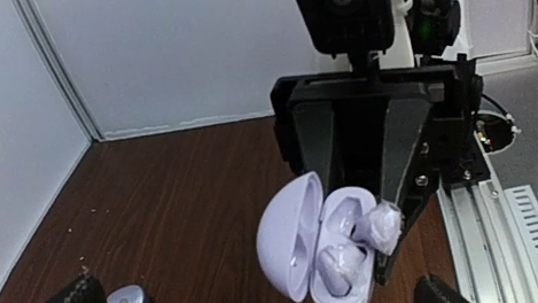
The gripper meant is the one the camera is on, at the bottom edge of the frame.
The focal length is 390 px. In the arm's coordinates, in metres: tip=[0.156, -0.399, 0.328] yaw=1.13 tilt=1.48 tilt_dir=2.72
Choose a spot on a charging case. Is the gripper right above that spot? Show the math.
Charging case: pixel (298, 224)
Spot straight below the gripper: below the image
Gap right in the image ≈ 0.012 m
Gap up in the image ≈ 0.030 m
Image right, in the arm's axes = (cos(yaw), sin(yaw)) = (cos(1.13), sin(1.13)) = (0.427, 0.904)
Image up, in the arm's axes = (-sin(yaw), cos(yaw)) = (-0.904, 0.427)
Move = gap right × image right + gap up × image up = 0.012 × (0.427, 0.904) + 0.030 × (-0.904, 0.427) = (-0.022, 0.024) m
Goal = tip + move = (0.156, -0.399) + (-0.022, 0.024) = (0.134, -0.375) m
Length of the move = √((-0.022)² + 0.024²) = 0.033 m
Lined up (within 0.02 m)? 0.033 ≥ 0.02, so no
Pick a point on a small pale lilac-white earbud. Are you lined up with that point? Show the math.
Small pale lilac-white earbud: pixel (377, 227)
Spot straight below the gripper: below the image
Gap right in the image ≈ 0.037 m
Gap up in the image ≈ 0.026 m
Image right, in the arm's axes = (cos(yaw), sin(yaw)) = (cos(1.13), sin(1.13)) = (0.427, 0.904)
Image up, in the arm's axes = (-sin(yaw), cos(yaw)) = (-0.904, 0.427)
Move = gap right × image right + gap up × image up = 0.037 × (0.427, 0.904) + 0.026 × (-0.904, 0.427) = (-0.008, 0.045) m
Goal = tip + move = (0.156, -0.399) + (-0.008, 0.045) = (0.148, -0.354) m
Length of the move = √((-0.008)² + 0.045²) = 0.046 m
Lined up (within 0.02 m)? 0.046 ≥ 0.02, so no
